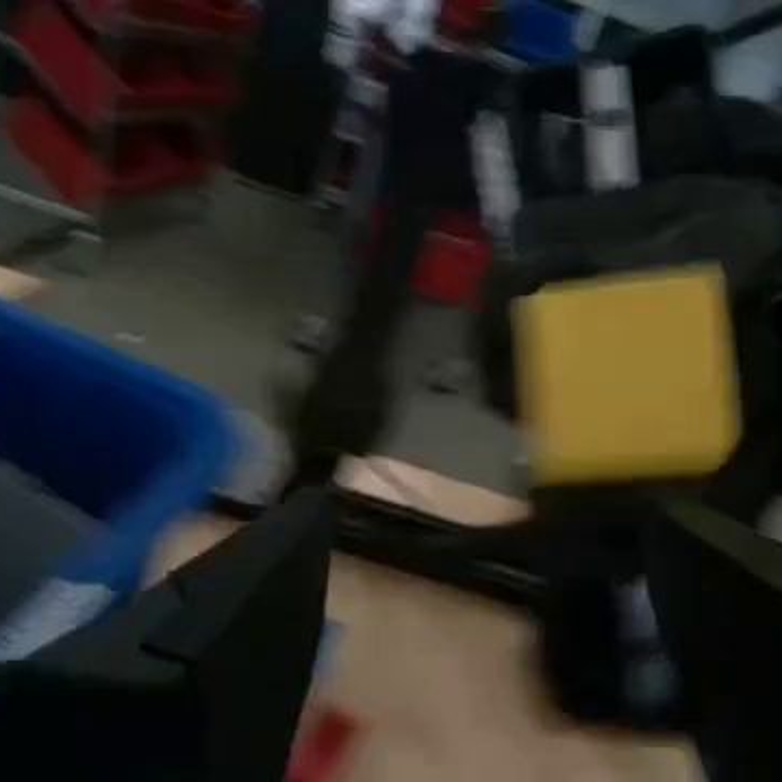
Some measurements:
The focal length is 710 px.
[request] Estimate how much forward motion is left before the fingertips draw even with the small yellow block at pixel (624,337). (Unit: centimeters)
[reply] 3.1 centimeters forward.
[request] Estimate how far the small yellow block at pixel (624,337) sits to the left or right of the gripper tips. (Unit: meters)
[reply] It comes to 0.026 meters to the right.
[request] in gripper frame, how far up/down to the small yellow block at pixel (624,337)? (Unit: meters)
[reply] Shift 0.021 meters up.
